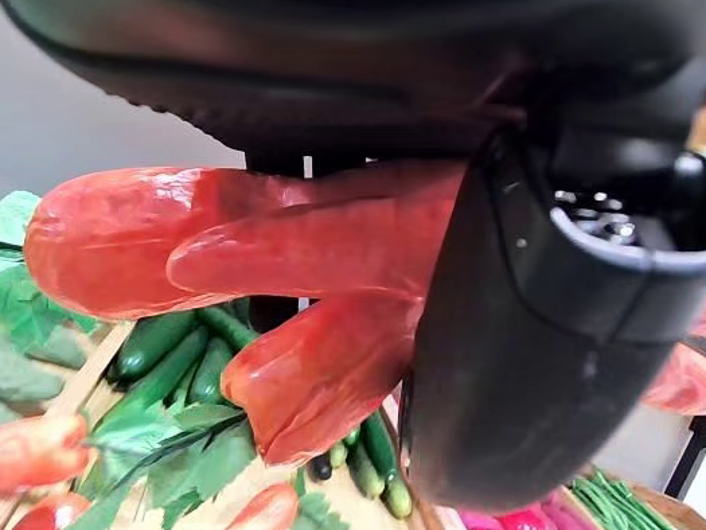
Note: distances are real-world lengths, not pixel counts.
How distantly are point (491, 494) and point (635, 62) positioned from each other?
0.242 ft

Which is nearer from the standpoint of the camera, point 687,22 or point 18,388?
point 687,22

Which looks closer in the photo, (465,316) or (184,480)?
(465,316)

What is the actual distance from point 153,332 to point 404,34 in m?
0.492

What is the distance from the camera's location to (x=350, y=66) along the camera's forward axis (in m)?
0.050

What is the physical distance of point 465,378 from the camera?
6.1 cm

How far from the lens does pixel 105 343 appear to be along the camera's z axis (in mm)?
459

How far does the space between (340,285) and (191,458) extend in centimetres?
5.4

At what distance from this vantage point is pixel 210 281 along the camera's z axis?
85mm

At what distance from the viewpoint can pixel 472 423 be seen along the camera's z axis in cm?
6.4

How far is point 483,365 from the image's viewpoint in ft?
0.190

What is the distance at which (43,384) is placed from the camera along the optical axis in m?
0.368

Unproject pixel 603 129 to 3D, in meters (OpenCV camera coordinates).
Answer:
(0.031, -0.017, 0.048)

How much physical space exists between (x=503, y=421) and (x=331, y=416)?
0.042 m

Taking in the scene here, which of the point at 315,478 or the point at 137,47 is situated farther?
the point at 315,478

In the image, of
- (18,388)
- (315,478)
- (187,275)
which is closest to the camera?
(187,275)

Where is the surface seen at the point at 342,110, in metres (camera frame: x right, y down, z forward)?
(-0.001, -0.023, 0.061)

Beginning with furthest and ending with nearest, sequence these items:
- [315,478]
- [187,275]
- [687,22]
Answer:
[315,478], [187,275], [687,22]

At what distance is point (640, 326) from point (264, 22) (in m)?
0.056

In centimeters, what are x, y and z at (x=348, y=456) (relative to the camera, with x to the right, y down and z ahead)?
(-0.4, 24.1, 52.0)

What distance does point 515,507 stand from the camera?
7.8 cm

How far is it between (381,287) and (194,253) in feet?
0.124

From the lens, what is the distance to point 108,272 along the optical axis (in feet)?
0.282
